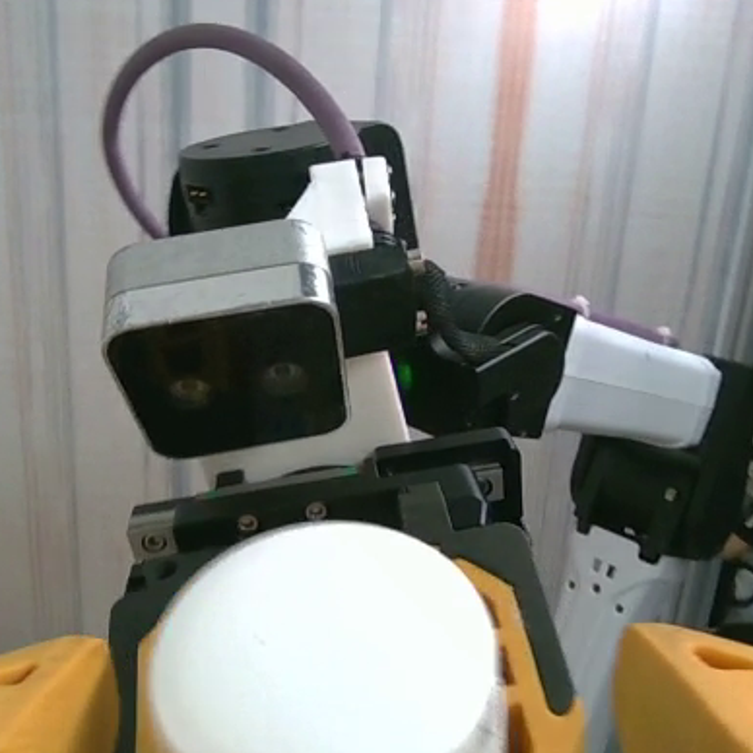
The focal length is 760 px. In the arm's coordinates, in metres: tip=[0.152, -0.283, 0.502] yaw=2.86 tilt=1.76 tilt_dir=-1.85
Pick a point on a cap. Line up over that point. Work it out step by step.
Cap: pixel (321, 682)
Going straight down, the gripper lands at: (357, 661)
Gap right in the image ≈ -0.005 m
Gap up in the image ≈ -0.016 m
Image right, in the arm's axes = (cos(yaw), sin(yaw)) = (cos(2.86), sin(2.86)) = (-0.961, 0.278)
Image up, in the arm's axes = (-sin(yaw), cos(yaw)) = (-0.278, -0.961)
Move = gap right * image right + gap up * image up = -0.005 * (-0.961, 0.278) + (-0.016) * (-0.278, -0.961) = (0.009, 0.014) m
Goal = tip + move = (0.152, -0.283) + (0.009, 0.014) = (0.161, -0.269) m
Distance to move = sqrt(0.009^2 + 0.014^2) = 0.017 m
Lined up before moving (within 0.02 m)? 0.017 < 0.02, so yes
